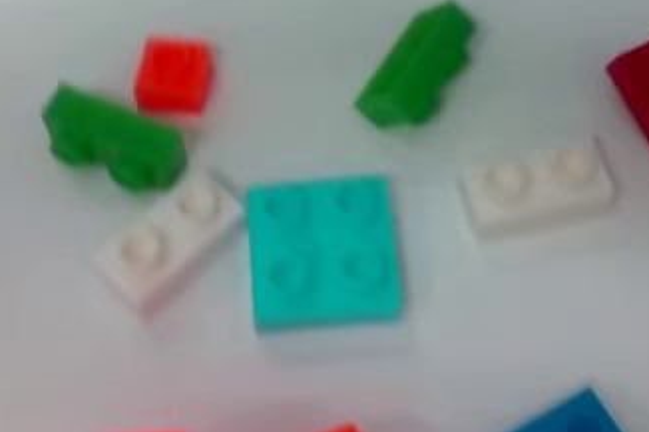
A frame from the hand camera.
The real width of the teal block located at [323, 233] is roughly 3.1 centimeters.
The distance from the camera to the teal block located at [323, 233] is 26.2 centimeters.
